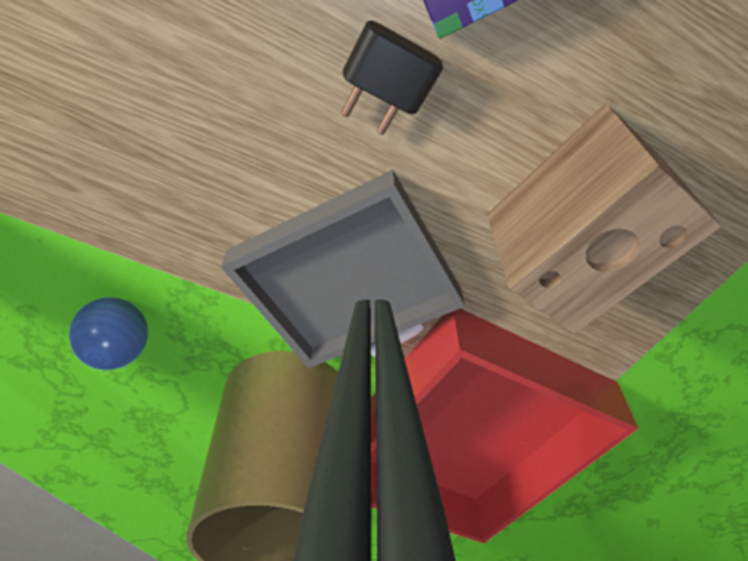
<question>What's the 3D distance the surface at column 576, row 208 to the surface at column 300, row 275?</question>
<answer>15.8cm</answer>
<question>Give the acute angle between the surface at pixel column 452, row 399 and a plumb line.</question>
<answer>90°</answer>
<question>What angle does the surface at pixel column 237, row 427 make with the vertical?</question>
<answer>0°</answer>
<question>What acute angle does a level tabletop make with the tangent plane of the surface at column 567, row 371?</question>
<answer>90°</answer>
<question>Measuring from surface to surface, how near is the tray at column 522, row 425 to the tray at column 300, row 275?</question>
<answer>0.8cm</answer>
